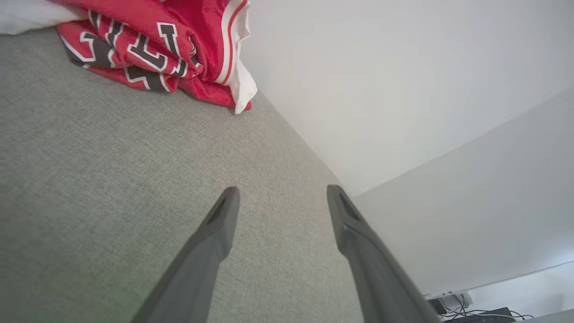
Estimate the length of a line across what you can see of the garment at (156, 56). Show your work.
Physical size ~ 14.2 cm
Opposite edges: (70, 56), (238, 56)
Size in the image = 238 - 70 = 168 px
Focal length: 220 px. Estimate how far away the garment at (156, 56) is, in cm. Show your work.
Distance from the camera = focal length * physical size / size in the image = 220 * 14.2 / 168 = 18.6 cm
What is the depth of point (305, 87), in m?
0.60
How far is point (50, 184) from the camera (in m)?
0.12
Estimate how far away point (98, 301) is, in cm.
11.4
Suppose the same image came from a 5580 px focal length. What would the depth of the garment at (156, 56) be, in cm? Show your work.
Distance from the camera = focal length * physical size / size in the image = 5580 * 14.2 / 168 = 471.6 cm
